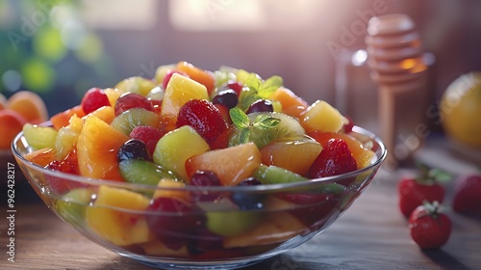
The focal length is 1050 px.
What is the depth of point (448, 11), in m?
1.080
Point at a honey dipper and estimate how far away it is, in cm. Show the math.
Location: (397, 77)
Endpoints: (393, 13), (403, 158)
Span in pixels = √((403 - 393)² + (158 - 13)²) = 145 px
Real span ≈ 11.5 cm
Distance = focal length × real span / span in pixels = 1050 × 11.5 / 145 = 83.3 cm
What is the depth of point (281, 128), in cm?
57.3
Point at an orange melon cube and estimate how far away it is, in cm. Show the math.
Location: (227, 163)
Endpoints: (186, 167), (261, 159)
Span in pixels = √((261 - 186)² + (167 - 159)²) = 75 px
Real span ≈ 3.8 cm
Distance = focal length × real span / span in pixels = 1050 × 3.8 / 75 = 53.2 cm
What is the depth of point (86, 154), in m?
0.547
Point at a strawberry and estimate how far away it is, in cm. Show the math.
Location: (421, 189)
Endpoints: (399, 203), (445, 173)
Span in pixels = √((445 - 399)² + (203 - 173)²) = 55 px
Real span ≈ 3.7 cm
Distance = focal length × real span / span in pixels = 1050 × 3.7 / 55 = 70.6 cm
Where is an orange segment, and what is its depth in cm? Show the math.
Location: (99, 149)
Endpoints: (94, 116), (102, 178)
Span in pixels = √((102 - 94)² + (178 - 116)²) = 63 px
Real span ≈ 3.3 cm
Distance = focal length × real span / span in pixels = 1050 × 3.3 / 63 = 55.0 cm
